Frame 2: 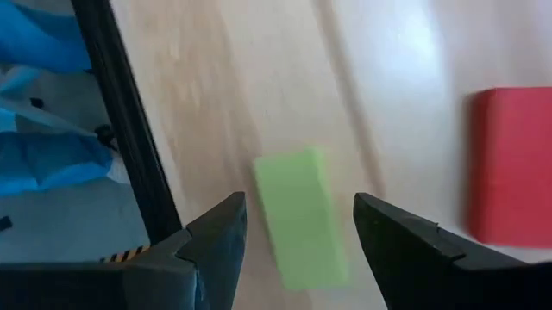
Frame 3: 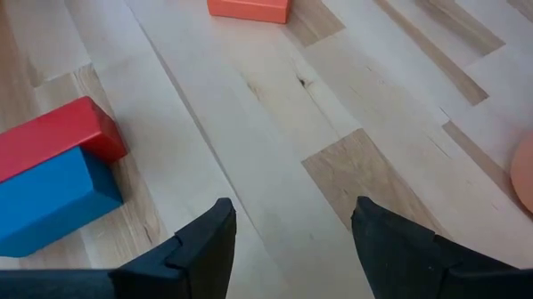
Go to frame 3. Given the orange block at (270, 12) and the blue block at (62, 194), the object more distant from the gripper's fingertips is the orange block.
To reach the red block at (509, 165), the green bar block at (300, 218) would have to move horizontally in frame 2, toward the right.
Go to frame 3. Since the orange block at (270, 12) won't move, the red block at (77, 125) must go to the right in the image to meet it.
